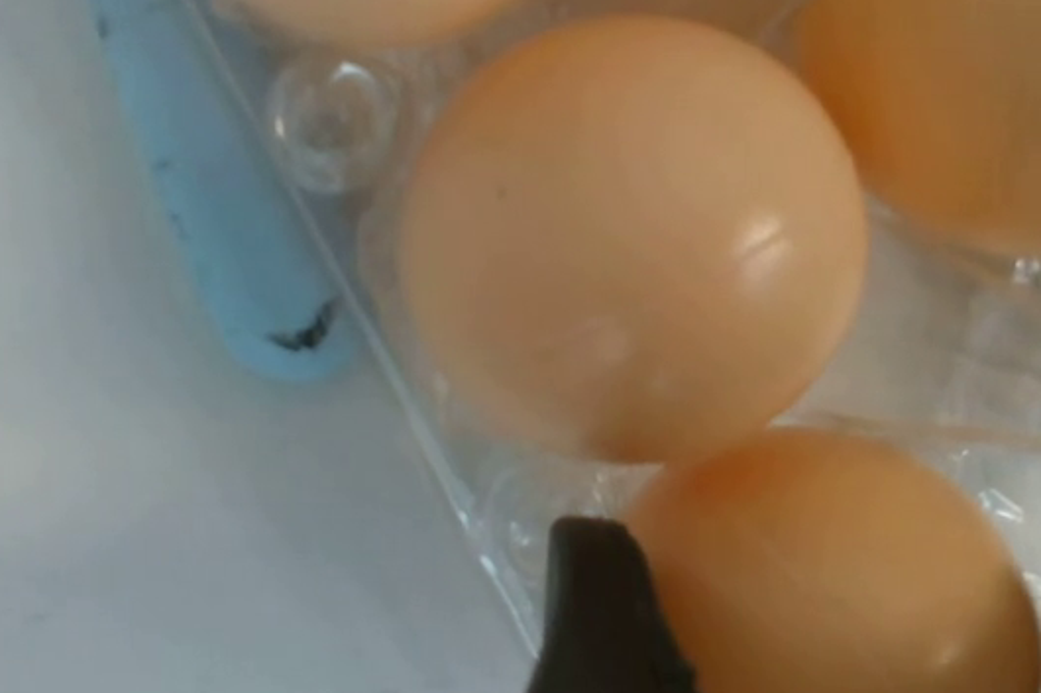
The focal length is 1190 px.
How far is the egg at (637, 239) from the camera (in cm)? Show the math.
True size ≈ 4.3 cm
Edge pixels: (399, 239), (865, 239)
Size in pixels = 865 − 399 = 466 px
Depth = focal length × true size ÷ size in pixels = 1190 × 4.3 ÷ 466 = 11.0 cm
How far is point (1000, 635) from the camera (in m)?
0.111
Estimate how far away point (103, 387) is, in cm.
17.1
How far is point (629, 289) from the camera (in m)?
0.103
